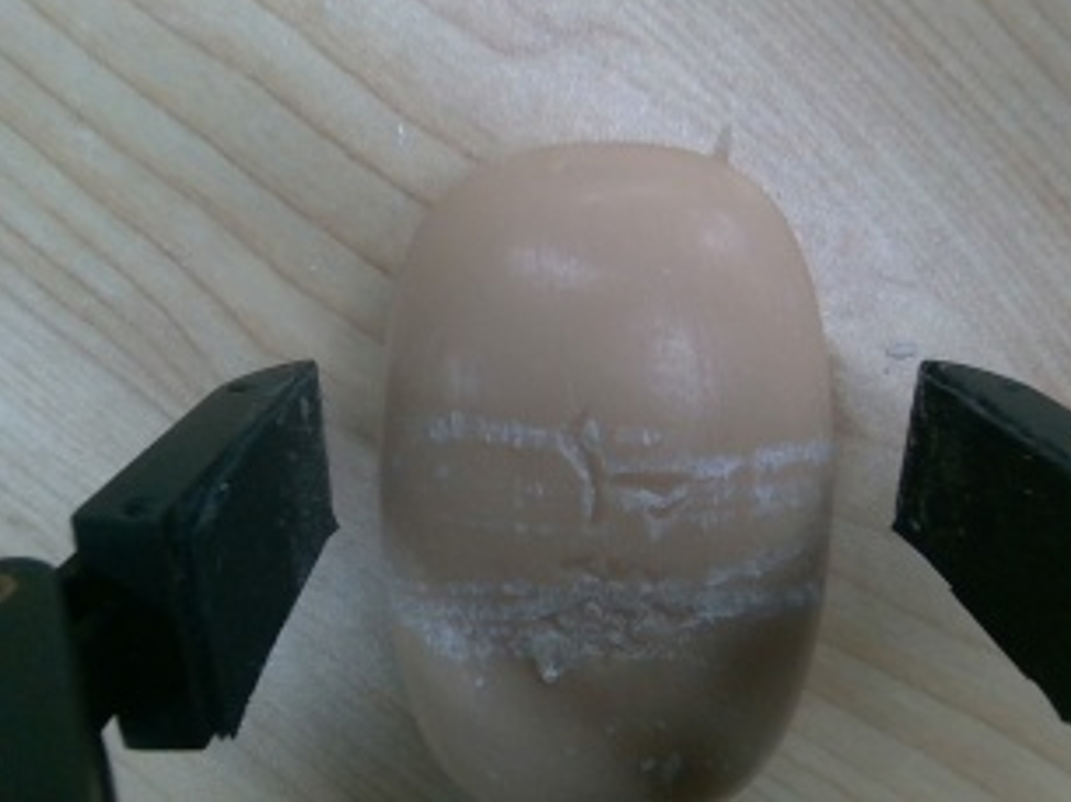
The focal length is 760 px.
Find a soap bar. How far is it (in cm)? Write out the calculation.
Pixel: (607, 460)
Endpoints: (383, 472), (827, 472)
Apparent size = 827 - 383 = 444 px
Actual size ≈ 4.7 cm
Depth = focal length * actual size / apparent size = 760 * 4.7 / 444 = 8.0 cm
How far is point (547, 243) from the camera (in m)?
0.08
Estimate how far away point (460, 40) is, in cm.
10.4
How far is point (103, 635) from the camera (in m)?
0.06
